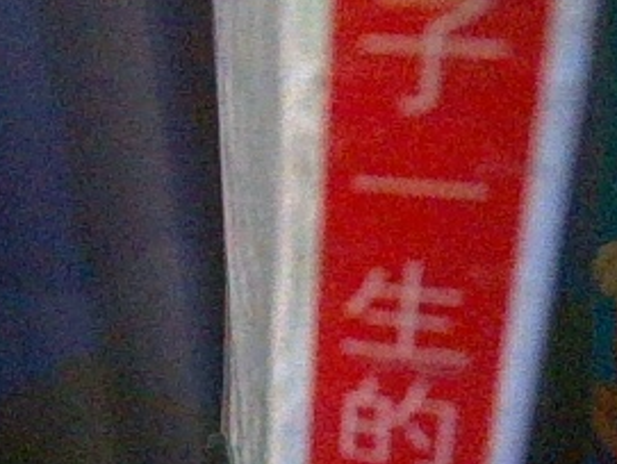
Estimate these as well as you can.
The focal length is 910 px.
What is the direct line distance between the surface at [374, 431] and the surface at [463, 255]? In mm, please. Leave out the unit.
Answer:
14
Depth estimate for the surface at [465, 78], please. In mm, please. Leave out the unit.
Answer:
51
Tell me the distance between the camera and the surface at [374, 431]. In mm, please. Leave out the unit.
Answer:
61
